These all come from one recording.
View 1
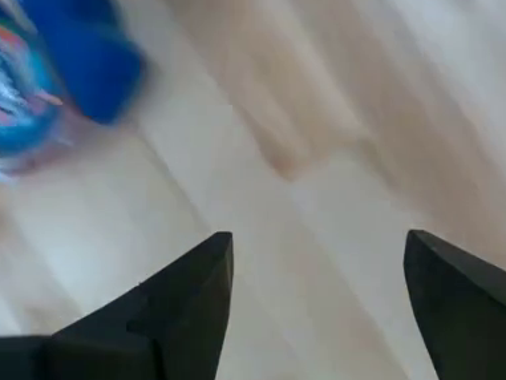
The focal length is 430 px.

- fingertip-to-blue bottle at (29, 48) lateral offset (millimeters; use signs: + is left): +110
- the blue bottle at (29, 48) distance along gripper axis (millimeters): 79
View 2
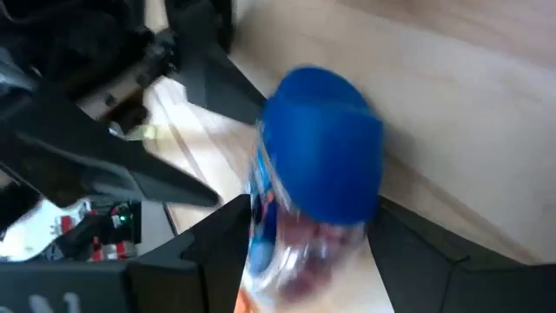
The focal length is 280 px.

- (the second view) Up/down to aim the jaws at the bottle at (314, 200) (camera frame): up
